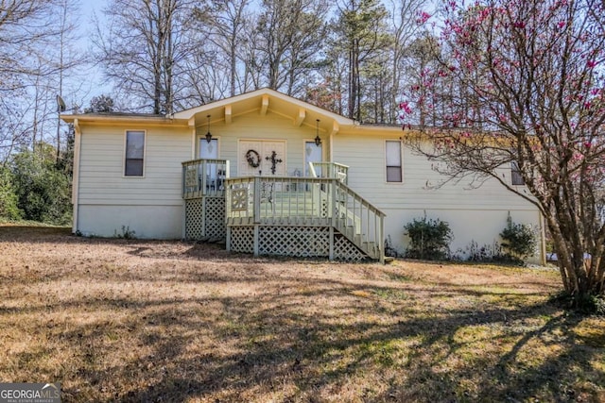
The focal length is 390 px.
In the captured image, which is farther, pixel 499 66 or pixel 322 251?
pixel 322 251

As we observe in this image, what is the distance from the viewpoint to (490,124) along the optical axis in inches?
228

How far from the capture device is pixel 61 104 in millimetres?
12297

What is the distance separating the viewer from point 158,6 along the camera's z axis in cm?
1870

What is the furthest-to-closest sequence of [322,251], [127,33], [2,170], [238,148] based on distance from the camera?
1. [127,33]
2. [2,170]
3. [238,148]
4. [322,251]

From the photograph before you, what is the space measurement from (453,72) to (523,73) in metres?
0.95

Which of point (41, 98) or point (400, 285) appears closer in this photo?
point (400, 285)

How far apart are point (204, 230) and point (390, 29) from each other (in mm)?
16750

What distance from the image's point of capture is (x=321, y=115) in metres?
11.2

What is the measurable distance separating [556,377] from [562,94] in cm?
343

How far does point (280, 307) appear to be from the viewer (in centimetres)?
473

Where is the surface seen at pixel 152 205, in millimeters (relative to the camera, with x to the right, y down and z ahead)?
(-4282, 108, 11133)

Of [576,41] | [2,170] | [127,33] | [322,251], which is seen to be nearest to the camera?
[576,41]

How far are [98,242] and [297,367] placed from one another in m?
8.07

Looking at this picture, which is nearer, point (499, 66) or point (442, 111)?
point (499, 66)

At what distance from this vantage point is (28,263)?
6398mm

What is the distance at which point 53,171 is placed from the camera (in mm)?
16328

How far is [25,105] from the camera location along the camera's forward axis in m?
15.2

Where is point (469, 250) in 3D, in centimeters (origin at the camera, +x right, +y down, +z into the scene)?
(520, 153, 1214)

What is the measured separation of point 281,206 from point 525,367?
6.05 meters

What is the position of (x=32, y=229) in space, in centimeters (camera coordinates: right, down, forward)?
(-830, 87, 1198)

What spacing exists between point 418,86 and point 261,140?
620cm

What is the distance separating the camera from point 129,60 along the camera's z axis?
18.6m
